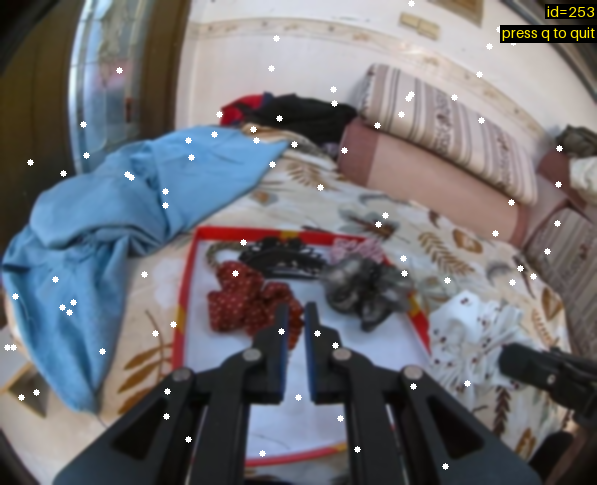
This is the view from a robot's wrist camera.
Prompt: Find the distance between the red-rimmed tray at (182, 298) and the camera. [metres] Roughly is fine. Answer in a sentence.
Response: The camera depth at the red-rimmed tray at (182, 298) is 0.20 meters.

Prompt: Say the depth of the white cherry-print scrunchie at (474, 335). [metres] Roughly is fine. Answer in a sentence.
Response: Relative to the camera, the white cherry-print scrunchie at (474, 335) sits at a depth of 0.10 meters.

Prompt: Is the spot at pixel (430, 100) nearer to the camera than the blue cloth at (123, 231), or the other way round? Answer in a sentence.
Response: From the camera's viewpoint, the closer of the blue cloth at (123, 231) and the spot at pixel (430, 100) is the blue cloth at (123, 231).

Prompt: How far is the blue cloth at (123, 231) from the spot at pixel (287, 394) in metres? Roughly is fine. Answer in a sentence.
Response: A string stretched from the blue cloth at (123, 231) to the spot at pixel (287, 394) would measure 0.25 meters.

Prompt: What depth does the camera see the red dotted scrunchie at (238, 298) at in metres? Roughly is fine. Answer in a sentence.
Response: The camera's distance to the red dotted scrunchie at (238, 298) comes out to 0.19 meters.

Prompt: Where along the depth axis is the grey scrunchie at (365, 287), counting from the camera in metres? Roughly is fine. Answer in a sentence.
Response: The grey scrunchie at (365, 287) sits 0.23 meters from the camera.

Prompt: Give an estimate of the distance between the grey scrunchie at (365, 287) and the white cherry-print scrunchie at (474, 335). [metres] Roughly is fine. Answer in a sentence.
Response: The Euclidean distance from the grey scrunchie at (365, 287) to the white cherry-print scrunchie at (474, 335) measures 0.14 meters.

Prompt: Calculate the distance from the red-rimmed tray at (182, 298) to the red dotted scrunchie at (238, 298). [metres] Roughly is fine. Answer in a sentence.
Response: The real-world distance between the red-rimmed tray at (182, 298) and the red dotted scrunchie at (238, 298) is approximately 0.06 meters.

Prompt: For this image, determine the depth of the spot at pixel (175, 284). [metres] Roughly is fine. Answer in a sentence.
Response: The spot at pixel (175, 284) is at a depth of 0.23 meters.

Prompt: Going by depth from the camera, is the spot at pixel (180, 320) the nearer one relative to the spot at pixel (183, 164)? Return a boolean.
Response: True

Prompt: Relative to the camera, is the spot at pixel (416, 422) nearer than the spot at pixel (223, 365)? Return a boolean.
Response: True

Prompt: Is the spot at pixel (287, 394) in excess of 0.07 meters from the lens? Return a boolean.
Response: True

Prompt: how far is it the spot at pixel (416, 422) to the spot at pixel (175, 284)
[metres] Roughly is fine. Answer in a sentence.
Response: A straight line from the spot at pixel (416, 422) to the spot at pixel (175, 284) would be 0.25 meters long.

